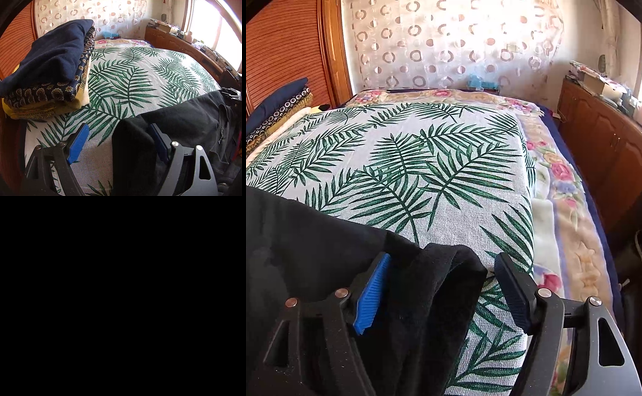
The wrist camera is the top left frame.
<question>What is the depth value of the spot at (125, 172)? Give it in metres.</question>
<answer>0.083 metres</answer>
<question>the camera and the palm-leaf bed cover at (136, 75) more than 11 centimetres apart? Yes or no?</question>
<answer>Yes</answer>
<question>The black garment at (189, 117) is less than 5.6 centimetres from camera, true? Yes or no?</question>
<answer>No</answer>
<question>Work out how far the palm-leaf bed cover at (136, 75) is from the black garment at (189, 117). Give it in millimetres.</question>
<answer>135 millimetres</answer>
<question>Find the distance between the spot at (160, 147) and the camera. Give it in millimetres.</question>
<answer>74 millimetres</answer>
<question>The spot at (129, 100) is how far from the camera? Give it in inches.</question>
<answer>5.9 inches</answer>
